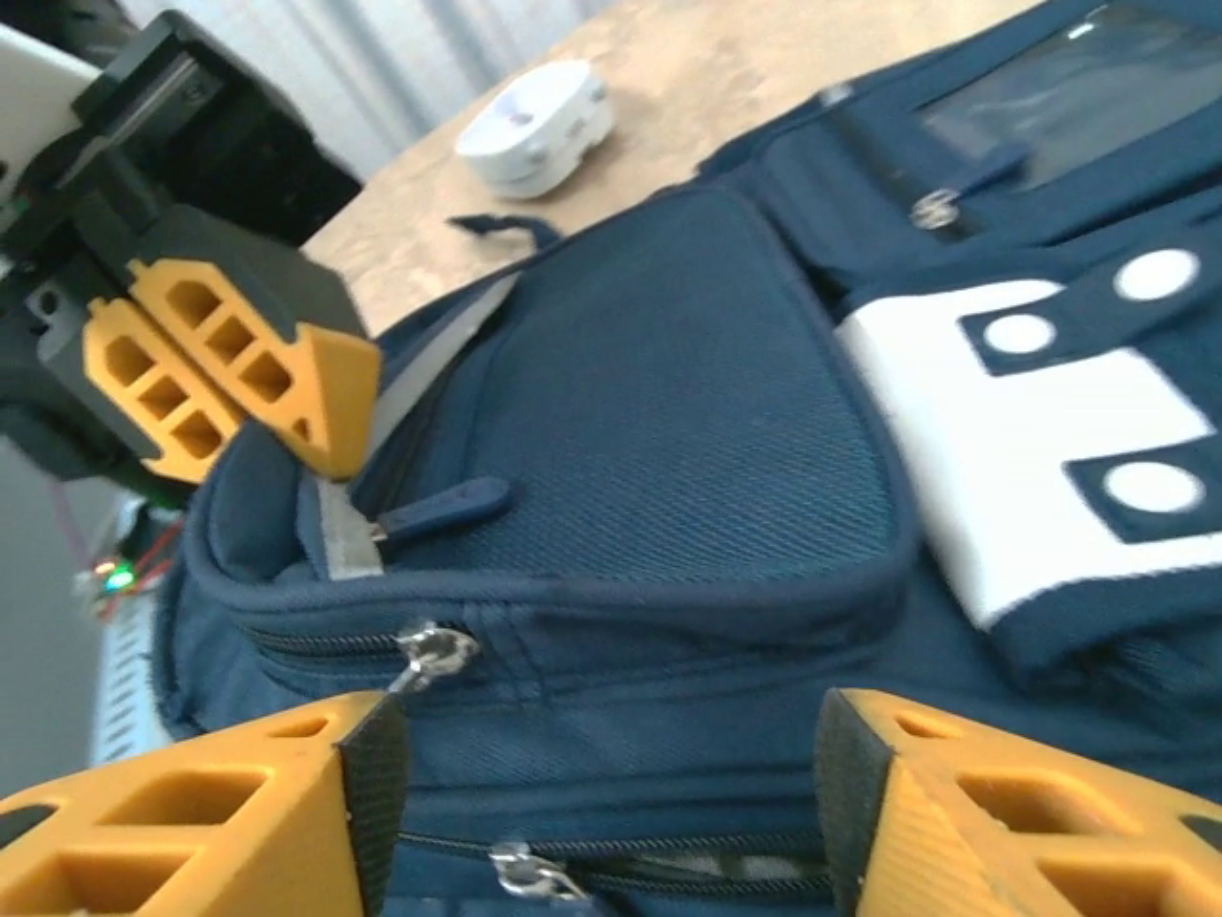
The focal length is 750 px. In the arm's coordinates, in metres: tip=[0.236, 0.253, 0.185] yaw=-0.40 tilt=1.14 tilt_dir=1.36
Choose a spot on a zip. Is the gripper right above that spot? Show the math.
Zip: pixel (566, 870)
Where the gripper would land: (704, 792)
Offset right in the picture ≈ -0.026 m
Offset up in the picture ≈ -0.010 m
Picture right, in the arm's axes = (cos(yaw), sin(yaw)) = (cos(-0.40), sin(-0.40)) = (0.921, -0.389)
Picture up, in the arm's axes = (-sin(yaw), cos(yaw)) = (0.389, 0.921)
Move = offset right · picture right + offset up · picture up = -0.026 · (0.921, -0.389) + (-0.010) · (0.389, 0.921) = (-0.028, 0.001) m
Target = tip + move = (0.236, 0.253) + (-0.028, 0.001) = (0.208, 0.254) m
Distance to move = √((-0.028)² + 0.001²) = 0.028 m
Lined up (within 0.02 m)? 0.028 ≥ 0.02, so no
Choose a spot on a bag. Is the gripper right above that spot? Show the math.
Bag: pixel (1072, 119)
Where the gripper would land: (704, 792)
Offset right in the picture ≈ 0.127 m
Offset up in the picture ≈ 0.208 m
Picture right, in the arm's axes = (cos(yaw), sin(yaw)) = (cos(-0.40), sin(-0.40)) = (0.921, -0.389)
Picture up, in the arm's axes = (-sin(yaw), cos(yaw)) = (0.389, 0.921)
Move = offset right · picture right + offset up · picture up = 0.127 · (0.921, -0.389) + 0.208 · (0.389, 0.921) = (0.198, 0.142) m
Target = tip + move = (0.236, 0.253) + (0.198, 0.142) = (0.434, 0.395) m
Distance to move = √(0.198² + 0.142²) = 0.244 m
Lined up (within 0.02 m)? 0.244 ≥ 0.02, so no
